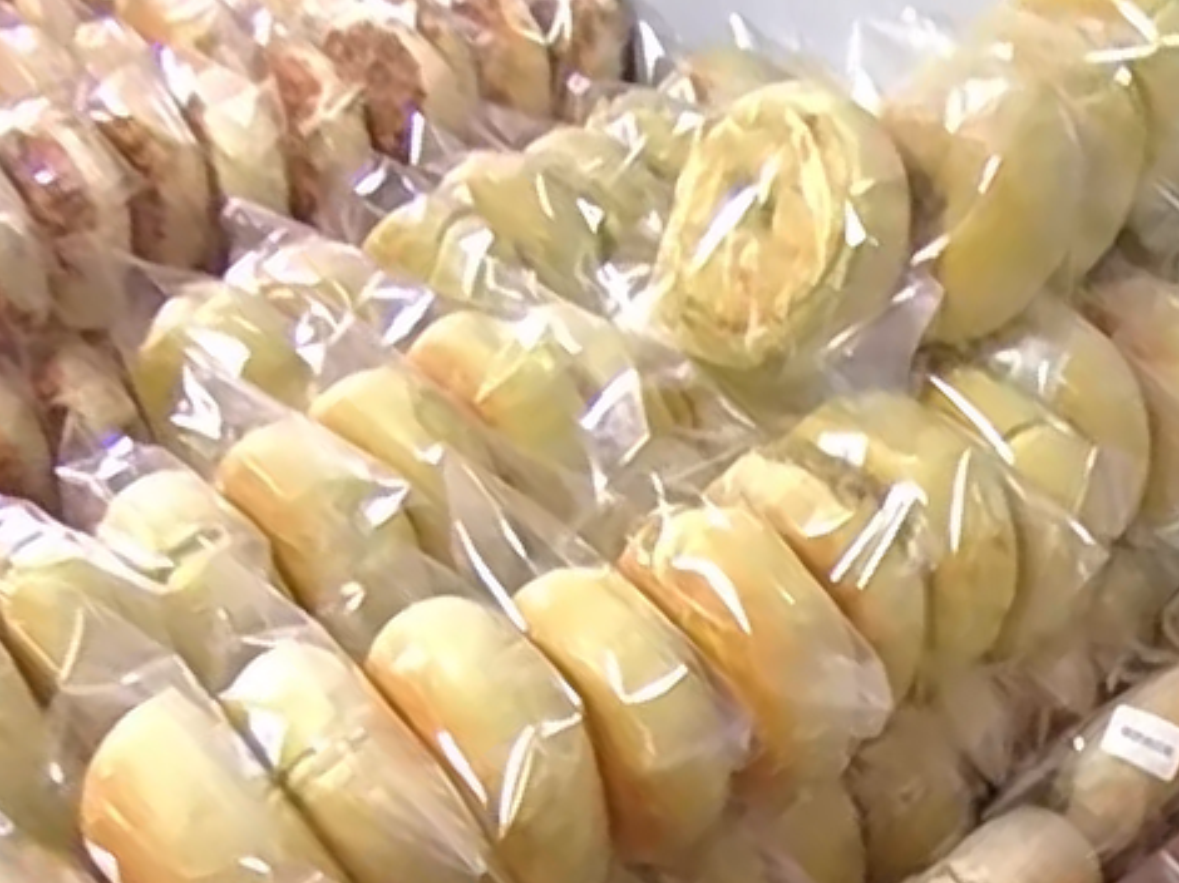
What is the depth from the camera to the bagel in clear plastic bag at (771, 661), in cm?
47.8
